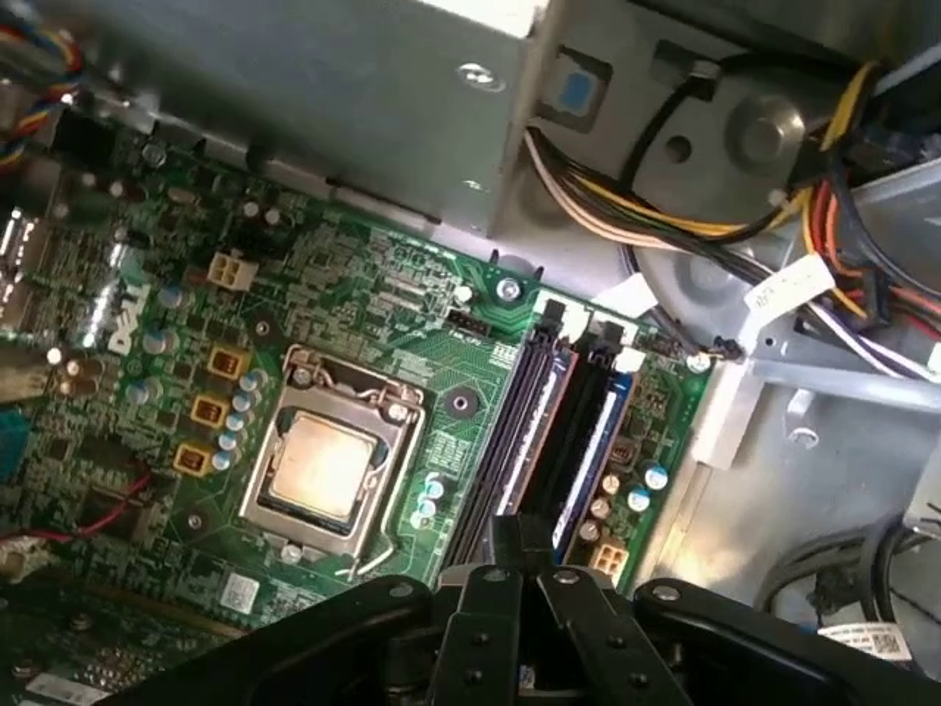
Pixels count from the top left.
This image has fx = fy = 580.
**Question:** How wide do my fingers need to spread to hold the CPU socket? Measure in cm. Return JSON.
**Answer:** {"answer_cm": 5}

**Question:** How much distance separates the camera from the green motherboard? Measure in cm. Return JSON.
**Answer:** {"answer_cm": 20}

